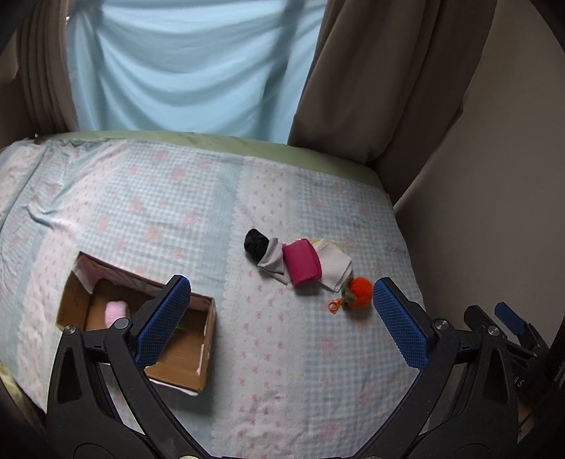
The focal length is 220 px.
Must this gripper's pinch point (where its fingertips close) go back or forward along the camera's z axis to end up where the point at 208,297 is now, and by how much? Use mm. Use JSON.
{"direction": "forward", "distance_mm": 205}

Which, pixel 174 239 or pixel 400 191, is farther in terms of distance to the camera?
pixel 400 191

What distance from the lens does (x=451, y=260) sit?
580 millimetres

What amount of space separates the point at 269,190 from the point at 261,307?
0.340 metres

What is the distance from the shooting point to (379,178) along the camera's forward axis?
0.891 metres

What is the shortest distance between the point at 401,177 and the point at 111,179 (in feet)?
3.674

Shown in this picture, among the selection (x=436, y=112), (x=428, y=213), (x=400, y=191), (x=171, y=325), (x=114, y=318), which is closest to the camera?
(x=171, y=325)

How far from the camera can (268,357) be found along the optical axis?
37.5 cm

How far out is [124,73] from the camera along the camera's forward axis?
660 mm

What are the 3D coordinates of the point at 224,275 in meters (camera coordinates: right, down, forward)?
(-0.131, 0.135, 0.466)

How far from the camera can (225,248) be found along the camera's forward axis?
50.6cm

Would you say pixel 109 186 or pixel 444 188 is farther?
pixel 444 188

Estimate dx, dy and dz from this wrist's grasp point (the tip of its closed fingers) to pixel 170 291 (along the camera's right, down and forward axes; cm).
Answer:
(-5.5, 0.2, -3.9)

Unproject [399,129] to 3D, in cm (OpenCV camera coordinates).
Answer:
(45.2, -33.4, 71.0)

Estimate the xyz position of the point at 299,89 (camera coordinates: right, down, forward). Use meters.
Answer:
(0.069, -0.543, 0.820)

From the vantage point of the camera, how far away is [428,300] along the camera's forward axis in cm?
64.1

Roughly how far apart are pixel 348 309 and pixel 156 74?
1.158m

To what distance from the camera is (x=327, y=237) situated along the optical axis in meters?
0.588

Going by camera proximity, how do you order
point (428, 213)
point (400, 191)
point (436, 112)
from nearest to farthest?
point (436, 112) < point (428, 213) < point (400, 191)

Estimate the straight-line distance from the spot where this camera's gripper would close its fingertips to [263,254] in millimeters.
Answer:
364

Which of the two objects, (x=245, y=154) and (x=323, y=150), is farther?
(x=323, y=150)

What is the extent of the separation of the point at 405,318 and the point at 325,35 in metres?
0.765

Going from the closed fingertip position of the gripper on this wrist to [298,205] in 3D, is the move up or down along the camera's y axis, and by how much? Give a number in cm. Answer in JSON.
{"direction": "up", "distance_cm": 6.6}

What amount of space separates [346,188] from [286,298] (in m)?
0.437

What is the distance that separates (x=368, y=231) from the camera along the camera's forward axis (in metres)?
0.632

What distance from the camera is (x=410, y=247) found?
0.812 m

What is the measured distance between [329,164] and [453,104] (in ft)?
1.849
